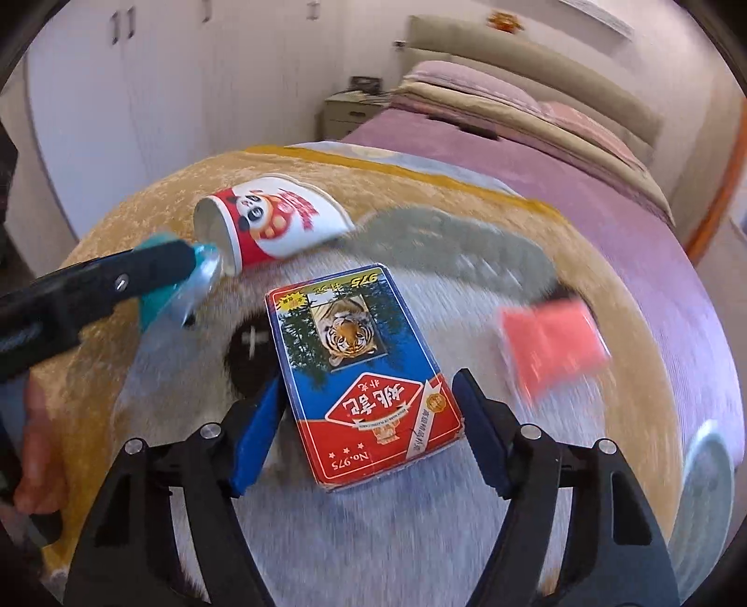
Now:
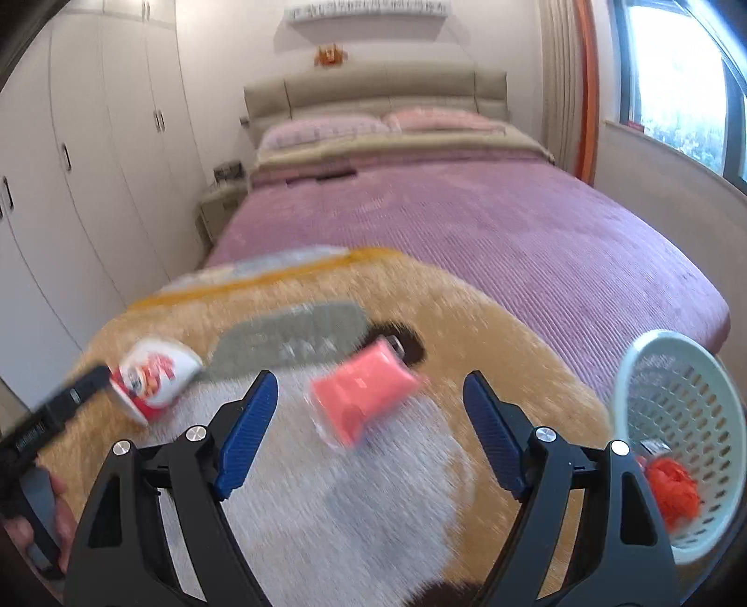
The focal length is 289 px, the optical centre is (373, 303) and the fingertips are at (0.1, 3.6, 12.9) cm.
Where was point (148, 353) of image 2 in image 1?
[280, 187]
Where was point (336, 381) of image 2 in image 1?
[539, 324]
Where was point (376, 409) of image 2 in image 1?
[571, 374]
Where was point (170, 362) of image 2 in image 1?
[310, 206]
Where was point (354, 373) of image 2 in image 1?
[560, 325]
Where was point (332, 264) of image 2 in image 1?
[516, 202]
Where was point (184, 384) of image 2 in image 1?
[315, 244]
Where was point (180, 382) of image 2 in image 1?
[315, 238]
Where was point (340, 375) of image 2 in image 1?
[543, 319]
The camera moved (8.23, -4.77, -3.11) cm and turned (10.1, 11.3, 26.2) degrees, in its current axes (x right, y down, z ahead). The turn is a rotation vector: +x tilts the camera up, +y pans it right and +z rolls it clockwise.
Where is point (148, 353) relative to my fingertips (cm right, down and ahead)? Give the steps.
Same point in image 1: (280, 187)
Lens distortion: too large to triangulate
Depth ≈ 18.3 cm
Right of the camera ≈ -18.7 cm
Down from the camera ≈ 4.1 cm
Offset = (right, down, depth) - fingertips = (-18.7, 4.1, 18.3) - (0.1, 3.6, 12.9) = (-18.8, 0.5, 5.4) cm
If I closed now, would that point be between the fingertips? no
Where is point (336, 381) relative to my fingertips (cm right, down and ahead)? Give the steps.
Same point in image 1: (539, 324)
Lens distortion: too large to triangulate
Depth ≈ 17.2 cm
Right of the camera ≈ -2.3 cm
Down from the camera ≈ 4.8 cm
Offset = (right, down, depth) - fingertips = (-2.3, 4.8, 17.2) - (0.1, 3.6, 12.9) = (-2.4, 1.2, 4.3) cm
If I closed now, would that point be between the fingertips? no
